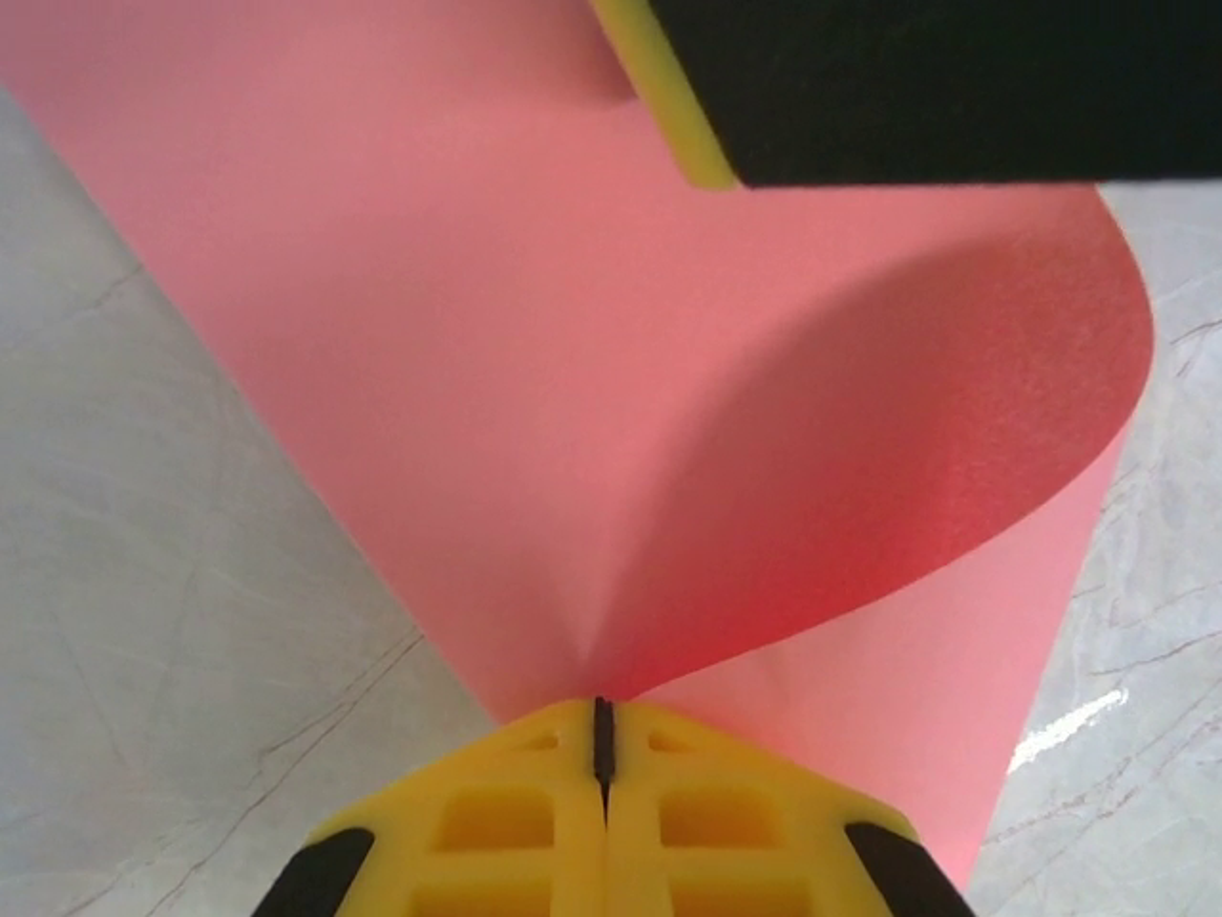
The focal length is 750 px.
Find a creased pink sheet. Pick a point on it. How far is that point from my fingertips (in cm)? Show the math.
Where the fingertips would meet: pixel (606, 744), depth ≈ 9.3 cm
Creased pink sheet: pixel (757, 463), depth ≈ 9.8 cm
Forward = object depth - fingertip depth = 9.8 - 9.3 = 0.5 cm
Right of the fingertips ≈ 2.0 cm
Down from the fingertips ≈ -3.5 cm
Straight-line distance = √(forward² + right² + down²) = √(0.5² + 2.0² + (-3.5)²) = 4.1 cm
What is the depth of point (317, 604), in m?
0.092
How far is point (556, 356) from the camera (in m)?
0.090
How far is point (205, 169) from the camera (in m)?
0.079
